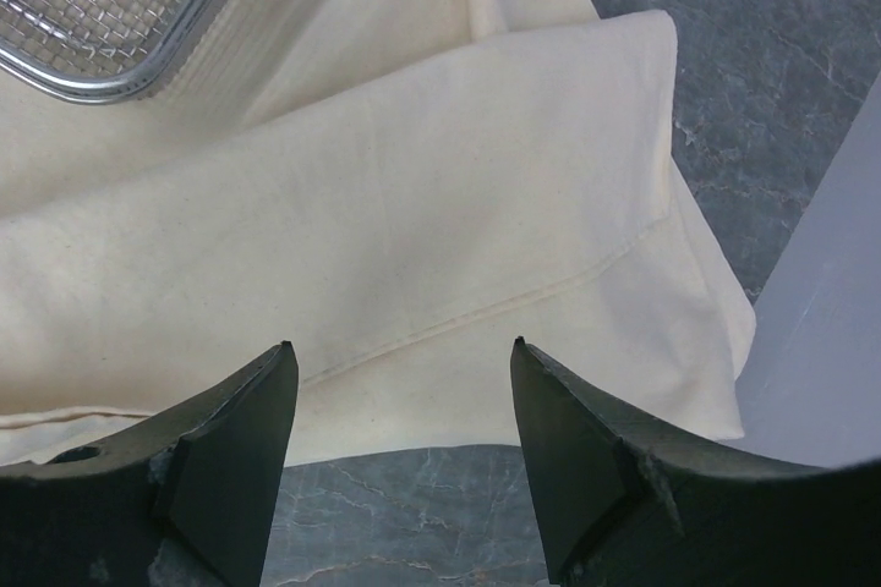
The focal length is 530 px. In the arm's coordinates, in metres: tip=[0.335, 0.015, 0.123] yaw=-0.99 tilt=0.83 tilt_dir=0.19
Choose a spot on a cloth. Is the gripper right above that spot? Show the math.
Cloth: at (448, 213)
Going straight down, the gripper lands at: (328, 309)
Gap right in the picture ≈ 0.057 m
Gap up in the picture ≈ 0.041 m
Picture right, in the arm's axes = (cos(yaw), sin(yaw)) = (cos(-0.99), sin(-0.99)) = (0.549, -0.836)
Picture up, in the arm's axes = (-sin(yaw), cos(yaw)) = (0.836, 0.549)
Move = gap right × picture right + gap up × picture up = 0.057 × (0.549, -0.836) + 0.041 × (0.836, 0.549) = (0.066, -0.025) m
Goal = tip + move = (0.335, 0.015) + (0.066, -0.025) = (0.401, -0.010) m
Length of the move = √(0.066² + (-0.025)²) = 0.071 m
Lined up (within 0.02 m)? 0.071 ≥ 0.02, so no
